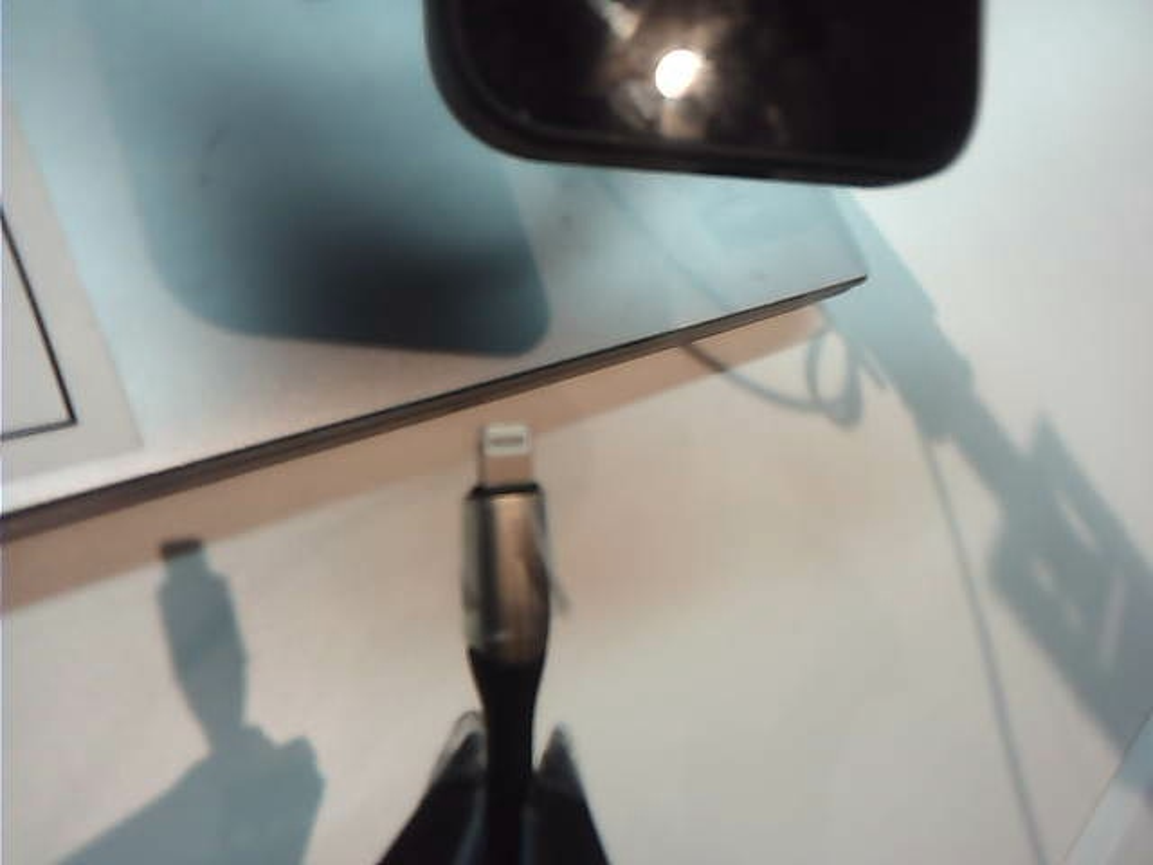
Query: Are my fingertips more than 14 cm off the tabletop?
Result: no
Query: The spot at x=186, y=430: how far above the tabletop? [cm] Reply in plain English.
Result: Relative to the tabletop, the height of the spot at x=186, y=430 is 2.0 cm.
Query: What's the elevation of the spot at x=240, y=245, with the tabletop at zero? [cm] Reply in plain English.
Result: Measured up from the tabletop, the spot at x=240, y=245 is at 2.0 cm.
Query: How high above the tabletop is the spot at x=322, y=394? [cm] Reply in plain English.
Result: The spot at x=322, y=394 is 1.9 cm above the tabletop.
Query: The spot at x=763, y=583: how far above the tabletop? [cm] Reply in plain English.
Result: Relative to the tabletop, the height of the spot at x=763, y=583 is 0.0 cm.
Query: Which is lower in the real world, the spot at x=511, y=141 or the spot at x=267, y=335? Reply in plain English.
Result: Of the spot at x=511, y=141 and the spot at x=267, y=335, the spot at x=267, y=335 is lower.
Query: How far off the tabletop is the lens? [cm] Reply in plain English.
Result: The camera is 15.7 cm above the tabletop.
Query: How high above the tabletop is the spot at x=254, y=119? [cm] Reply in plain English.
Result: Relative to the tabletop, the height of the spot at x=254, y=119 is 1.9 cm.
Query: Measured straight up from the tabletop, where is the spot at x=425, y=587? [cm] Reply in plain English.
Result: Measured up from the tabletop, the spot at x=425, y=587 is at 0.0 cm.
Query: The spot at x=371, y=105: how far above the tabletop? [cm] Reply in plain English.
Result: Measured up from the tabletop, the spot at x=371, y=105 is at 1.9 cm.
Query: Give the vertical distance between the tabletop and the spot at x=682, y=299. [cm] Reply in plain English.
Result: Measured up from the tabletop, the spot at x=682, y=299 is at 1.9 cm.
